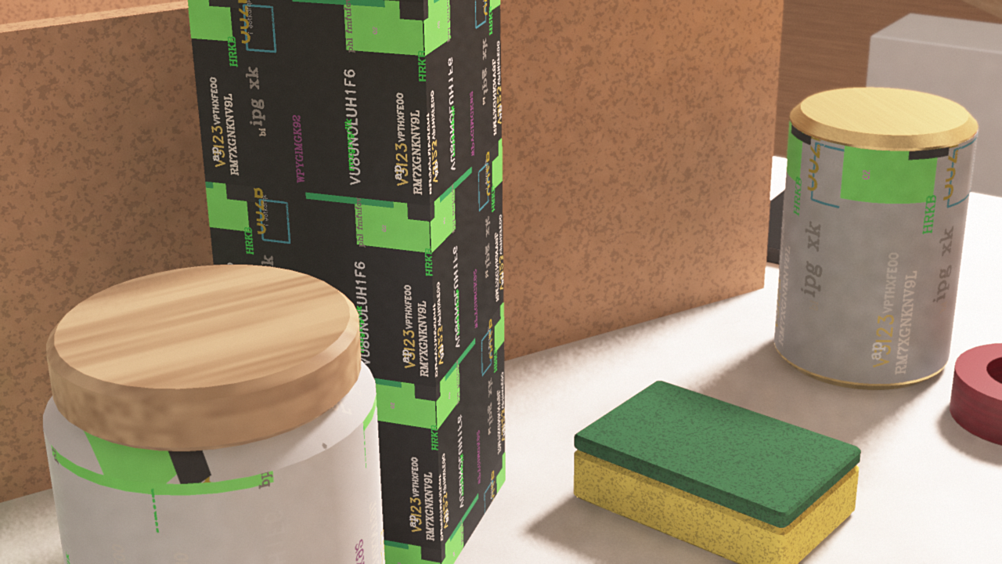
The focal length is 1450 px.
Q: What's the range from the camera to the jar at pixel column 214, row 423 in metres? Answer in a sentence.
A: The estimated depth of the jar at pixel column 214, row 423 from the camera is 0.305m.
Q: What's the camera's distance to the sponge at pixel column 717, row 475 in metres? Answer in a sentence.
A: Relative to the camera, the sponge at pixel column 717, row 475 sits at a depth of 0.489m.
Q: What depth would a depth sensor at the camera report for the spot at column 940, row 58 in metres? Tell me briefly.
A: The depth of the spot at column 940, row 58 is 2.914m.
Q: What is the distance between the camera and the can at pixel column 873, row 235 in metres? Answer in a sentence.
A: In camera coordinates, the can at pixel column 873, row 235 has a depth of 0.569m.
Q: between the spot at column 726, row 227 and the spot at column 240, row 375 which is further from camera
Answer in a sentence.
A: Ranking the spot at column 726, row 227 and the spot at column 240, row 375 by depth, the farther comes out as the spot at column 726, row 227.
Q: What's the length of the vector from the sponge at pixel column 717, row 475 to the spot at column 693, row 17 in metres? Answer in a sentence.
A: From the sponge at pixel column 717, row 475 to the spot at column 693, row 17 it is 0.220m.
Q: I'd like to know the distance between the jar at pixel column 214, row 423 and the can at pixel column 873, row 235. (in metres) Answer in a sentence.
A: The 3D distance between the jar at pixel column 214, row 423 and the can at pixel column 873, row 235 comes to 0.338m.
